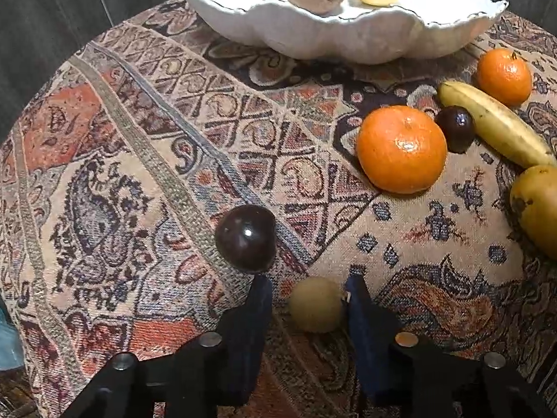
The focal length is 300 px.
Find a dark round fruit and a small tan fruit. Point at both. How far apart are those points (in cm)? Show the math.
Dark round fruit: pixel (244, 234), depth ≈ 12.0 cm
Small tan fruit: pixel (315, 298), depth ≈ 10.9 cm
Difference in the image plane ≈ 3.7 cm
Depth difference = 12.0 − 10.9 = 1.1 cm
Distance = √(difference in the image plane² + depth difference²) = √(3.7² + 1.1²) = 3.9 cm
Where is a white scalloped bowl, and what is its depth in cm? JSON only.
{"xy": [444, 9], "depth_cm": 22.8}
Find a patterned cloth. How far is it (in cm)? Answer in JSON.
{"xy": [166, 125], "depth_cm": 17.9}
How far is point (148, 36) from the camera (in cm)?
25.0
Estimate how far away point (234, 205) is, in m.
0.15
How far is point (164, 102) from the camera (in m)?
0.19
